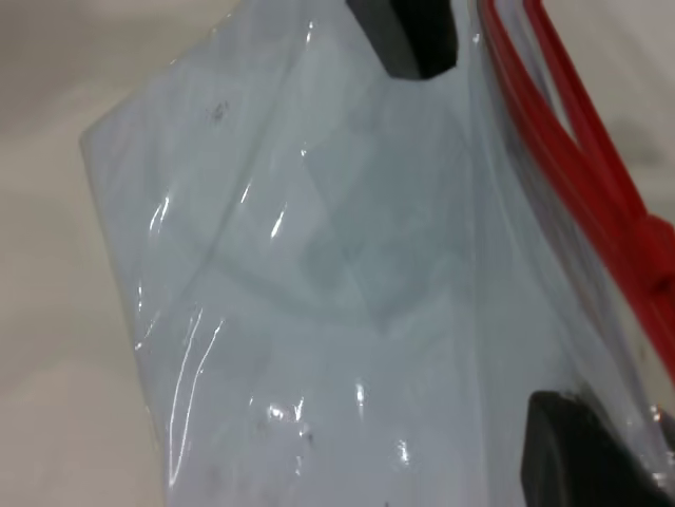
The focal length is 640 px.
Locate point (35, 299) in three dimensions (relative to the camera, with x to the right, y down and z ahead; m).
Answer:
(-0.148, 0.020, 0.323)

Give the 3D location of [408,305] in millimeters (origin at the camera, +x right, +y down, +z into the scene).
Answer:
(30, 18, 247)

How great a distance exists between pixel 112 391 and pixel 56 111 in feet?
0.599

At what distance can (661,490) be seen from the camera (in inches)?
4.26

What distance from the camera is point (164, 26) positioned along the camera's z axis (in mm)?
386

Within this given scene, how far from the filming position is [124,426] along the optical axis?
278mm

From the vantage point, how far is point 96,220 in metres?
0.335

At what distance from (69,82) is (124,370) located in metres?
0.193

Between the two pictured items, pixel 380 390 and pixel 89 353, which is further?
pixel 89 353

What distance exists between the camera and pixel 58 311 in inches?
12.44

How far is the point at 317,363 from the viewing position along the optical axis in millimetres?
246

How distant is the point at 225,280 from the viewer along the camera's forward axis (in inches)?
10.85

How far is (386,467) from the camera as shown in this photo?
0.738 feet

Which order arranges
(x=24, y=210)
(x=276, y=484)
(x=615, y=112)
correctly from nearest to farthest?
1. (x=276, y=484)
2. (x=615, y=112)
3. (x=24, y=210)

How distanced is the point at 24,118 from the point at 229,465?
0.256 m

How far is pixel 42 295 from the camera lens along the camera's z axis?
0.323 m

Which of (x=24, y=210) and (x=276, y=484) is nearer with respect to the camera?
(x=276, y=484)

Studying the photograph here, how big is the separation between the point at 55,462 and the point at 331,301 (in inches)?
5.54

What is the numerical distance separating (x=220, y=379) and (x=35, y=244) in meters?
0.149

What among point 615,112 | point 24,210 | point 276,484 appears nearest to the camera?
point 276,484

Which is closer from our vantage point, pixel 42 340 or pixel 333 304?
pixel 333 304

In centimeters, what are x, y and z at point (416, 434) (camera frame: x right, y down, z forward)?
(3.0, 6.2, 22.8)

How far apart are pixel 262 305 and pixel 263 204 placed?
0.047 meters
